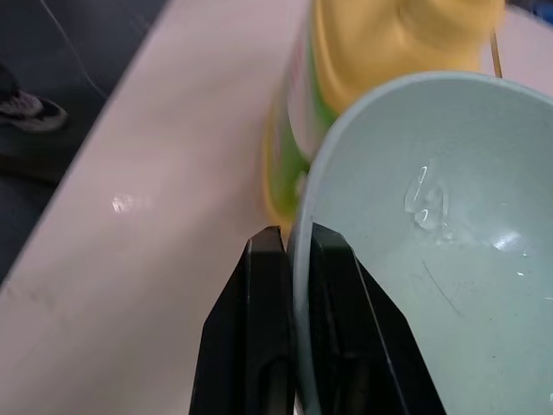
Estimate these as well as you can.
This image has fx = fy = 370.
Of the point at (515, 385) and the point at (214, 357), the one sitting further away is the point at (515, 385).
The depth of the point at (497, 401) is 126 mm.
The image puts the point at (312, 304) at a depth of 72 mm.
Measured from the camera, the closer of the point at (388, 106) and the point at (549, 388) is the point at (388, 106).
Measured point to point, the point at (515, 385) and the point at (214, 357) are 123 mm apart.
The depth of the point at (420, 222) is 140 mm.
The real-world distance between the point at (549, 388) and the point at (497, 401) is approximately 23 mm.
